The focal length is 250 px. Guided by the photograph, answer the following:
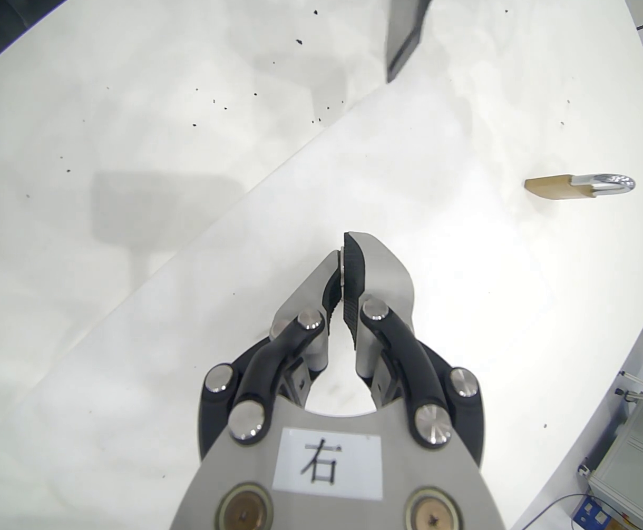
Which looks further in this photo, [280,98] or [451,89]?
[451,89]

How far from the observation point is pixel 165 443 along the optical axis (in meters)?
0.142

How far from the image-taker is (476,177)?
176 millimetres

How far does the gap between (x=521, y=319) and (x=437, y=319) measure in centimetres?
9.6

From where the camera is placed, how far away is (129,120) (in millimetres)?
120

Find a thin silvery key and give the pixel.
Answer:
(341, 259)

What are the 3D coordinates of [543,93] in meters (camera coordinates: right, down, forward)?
(0.192, -0.147, 0.185)

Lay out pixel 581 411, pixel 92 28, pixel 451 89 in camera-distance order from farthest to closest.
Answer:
pixel 581 411
pixel 451 89
pixel 92 28

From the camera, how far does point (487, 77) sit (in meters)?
0.168

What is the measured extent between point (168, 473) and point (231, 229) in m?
0.149

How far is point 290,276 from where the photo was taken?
14.9 cm

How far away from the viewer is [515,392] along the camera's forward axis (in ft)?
0.734

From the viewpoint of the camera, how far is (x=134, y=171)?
0.404ft

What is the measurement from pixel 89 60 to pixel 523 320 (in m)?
0.351

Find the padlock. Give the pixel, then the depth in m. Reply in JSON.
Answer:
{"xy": [556, 187], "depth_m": 0.176}

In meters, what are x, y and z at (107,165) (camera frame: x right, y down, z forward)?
(-0.108, -0.050, 0.120)

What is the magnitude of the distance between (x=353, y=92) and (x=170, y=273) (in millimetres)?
150

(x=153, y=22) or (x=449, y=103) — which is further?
(x=449, y=103)

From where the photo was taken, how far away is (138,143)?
12.2cm
